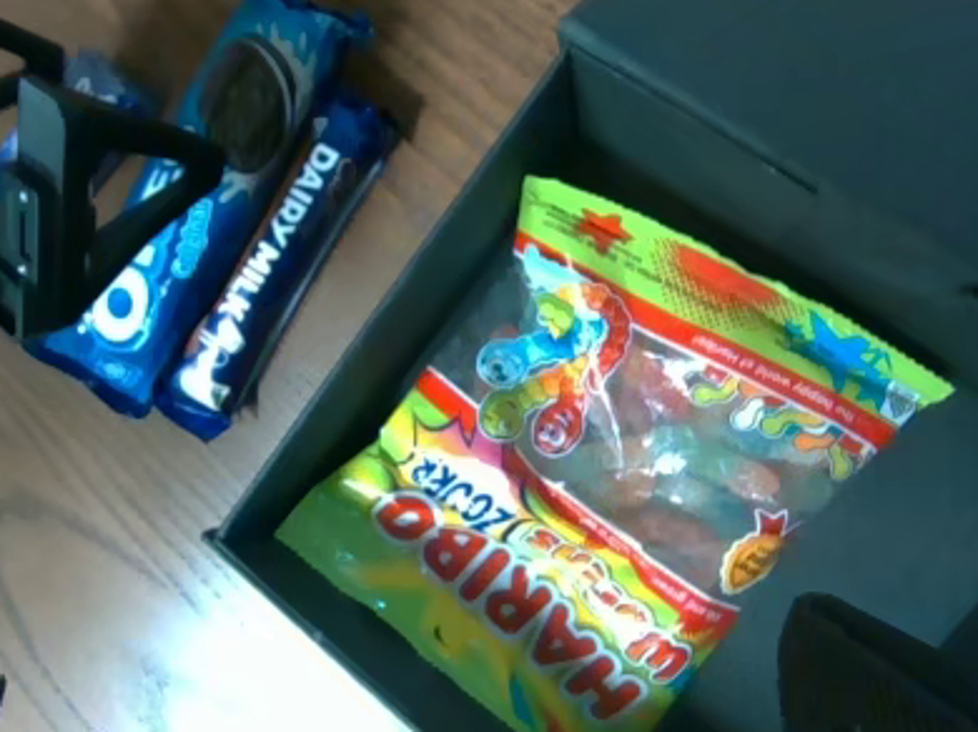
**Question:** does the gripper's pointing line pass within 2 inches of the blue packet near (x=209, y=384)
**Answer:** No

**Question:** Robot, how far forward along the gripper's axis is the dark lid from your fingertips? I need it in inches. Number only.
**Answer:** 6.2

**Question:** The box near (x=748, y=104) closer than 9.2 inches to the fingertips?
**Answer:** Yes

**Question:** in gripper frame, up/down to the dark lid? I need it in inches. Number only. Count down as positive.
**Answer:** -2.2

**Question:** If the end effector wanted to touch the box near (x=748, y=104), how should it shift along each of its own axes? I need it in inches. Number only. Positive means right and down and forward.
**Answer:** 3.8, -1.8, 5.8

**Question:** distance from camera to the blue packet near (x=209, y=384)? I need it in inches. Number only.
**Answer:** 12.3

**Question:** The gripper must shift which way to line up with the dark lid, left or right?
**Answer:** right

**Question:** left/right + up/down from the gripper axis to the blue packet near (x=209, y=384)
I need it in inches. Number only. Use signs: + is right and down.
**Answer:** -2.5, 2.6

